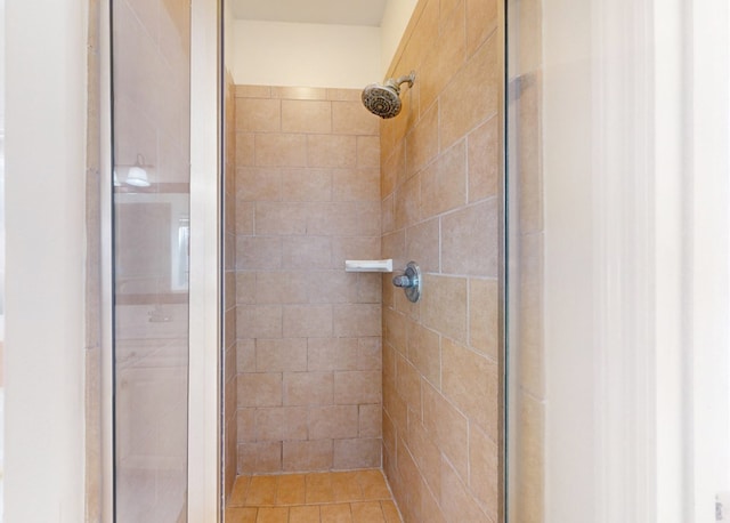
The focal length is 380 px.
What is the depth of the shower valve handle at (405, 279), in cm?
149.8
